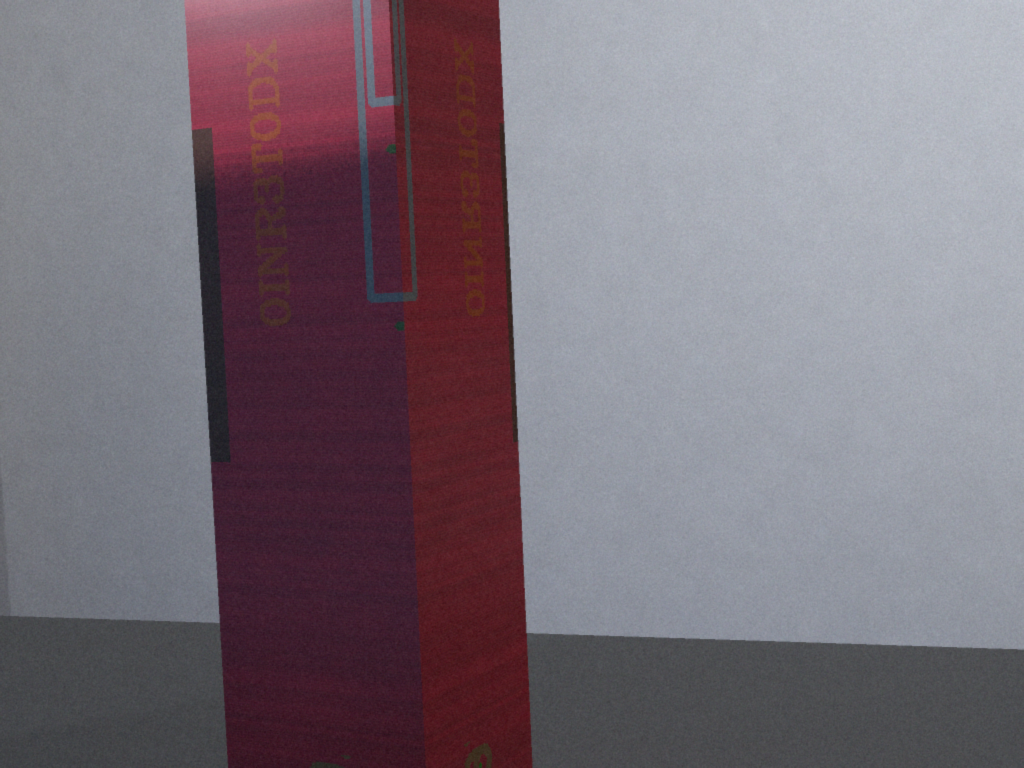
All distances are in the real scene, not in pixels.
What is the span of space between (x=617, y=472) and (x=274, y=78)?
245.4cm

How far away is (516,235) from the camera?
2.750 metres

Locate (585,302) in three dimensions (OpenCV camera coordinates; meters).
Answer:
(0.131, -0.145, 2.705)

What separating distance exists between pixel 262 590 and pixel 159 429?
9.532 feet

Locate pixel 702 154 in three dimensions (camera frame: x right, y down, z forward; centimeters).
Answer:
(32.5, -39.2, 259.7)

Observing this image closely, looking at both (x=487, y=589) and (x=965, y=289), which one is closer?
(x=487, y=589)

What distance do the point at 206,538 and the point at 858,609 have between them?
1313 mm

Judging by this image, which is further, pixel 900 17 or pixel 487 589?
pixel 900 17

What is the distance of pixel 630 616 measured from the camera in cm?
271.6

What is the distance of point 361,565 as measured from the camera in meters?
0.270

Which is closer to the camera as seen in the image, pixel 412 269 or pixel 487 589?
pixel 412 269

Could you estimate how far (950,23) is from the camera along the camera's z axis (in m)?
2.416

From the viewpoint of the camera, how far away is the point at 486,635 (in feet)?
0.940

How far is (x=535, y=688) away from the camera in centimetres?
46.1

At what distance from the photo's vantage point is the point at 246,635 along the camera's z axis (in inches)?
11.19

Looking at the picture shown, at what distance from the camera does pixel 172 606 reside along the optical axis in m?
3.128

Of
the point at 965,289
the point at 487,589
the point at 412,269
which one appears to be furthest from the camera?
the point at 965,289

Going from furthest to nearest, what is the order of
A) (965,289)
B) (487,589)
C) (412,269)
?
(965,289) → (487,589) → (412,269)

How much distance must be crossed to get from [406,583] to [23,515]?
3187 millimetres

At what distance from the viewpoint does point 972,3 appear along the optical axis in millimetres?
2400

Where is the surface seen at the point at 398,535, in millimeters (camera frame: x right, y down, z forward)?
(-20, 27, 266)
